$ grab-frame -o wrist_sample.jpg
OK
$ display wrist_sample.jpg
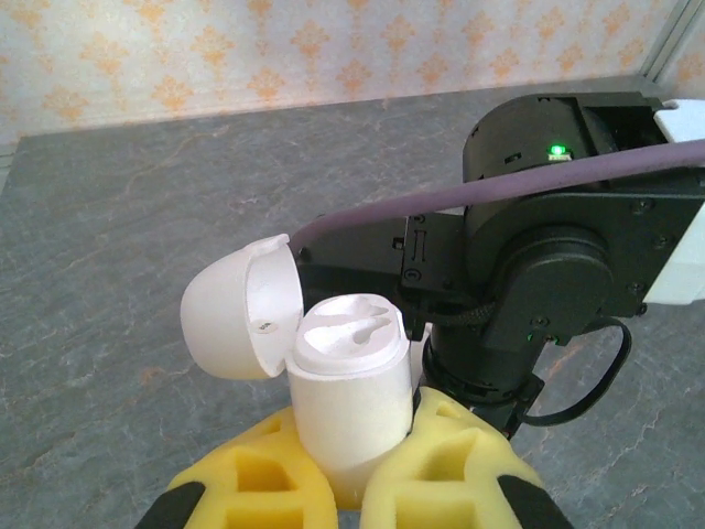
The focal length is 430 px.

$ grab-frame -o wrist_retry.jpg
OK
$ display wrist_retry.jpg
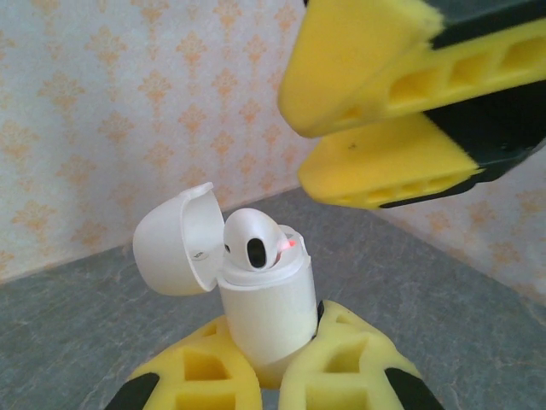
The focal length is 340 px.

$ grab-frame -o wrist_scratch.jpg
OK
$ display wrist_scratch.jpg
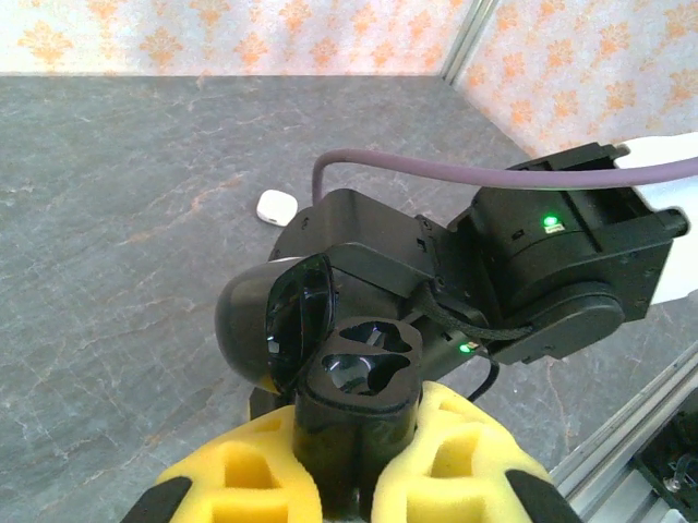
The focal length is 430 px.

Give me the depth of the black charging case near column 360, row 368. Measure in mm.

83 millimetres, roughly.

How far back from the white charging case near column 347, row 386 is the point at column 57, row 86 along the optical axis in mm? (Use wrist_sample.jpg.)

The point at column 57, row 86 is 527 millimetres farther back.

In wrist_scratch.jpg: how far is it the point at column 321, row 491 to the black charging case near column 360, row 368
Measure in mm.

Roughly 23 millimetres in a straight line.

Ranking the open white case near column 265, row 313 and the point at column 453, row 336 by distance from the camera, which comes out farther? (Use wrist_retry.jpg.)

The point at column 453, row 336, by depth.

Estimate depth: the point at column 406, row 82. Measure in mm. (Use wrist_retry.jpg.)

I'd say 80 millimetres.

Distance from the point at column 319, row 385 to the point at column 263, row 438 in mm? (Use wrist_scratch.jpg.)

~16 millimetres

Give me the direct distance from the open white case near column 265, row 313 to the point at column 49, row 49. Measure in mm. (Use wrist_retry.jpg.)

About 546 millimetres, straight-line.

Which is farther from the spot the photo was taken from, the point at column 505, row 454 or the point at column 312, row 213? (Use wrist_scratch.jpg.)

Looks like the point at column 312, row 213.

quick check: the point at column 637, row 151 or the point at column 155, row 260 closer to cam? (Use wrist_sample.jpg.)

The point at column 637, row 151 is nearer the lens.

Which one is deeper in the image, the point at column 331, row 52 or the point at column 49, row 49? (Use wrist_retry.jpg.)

That would be the point at column 49, row 49.

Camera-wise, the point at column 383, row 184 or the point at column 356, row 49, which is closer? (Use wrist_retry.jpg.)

Looks like the point at column 356, row 49.

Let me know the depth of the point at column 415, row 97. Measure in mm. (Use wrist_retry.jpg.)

Estimated at 80 millimetres.

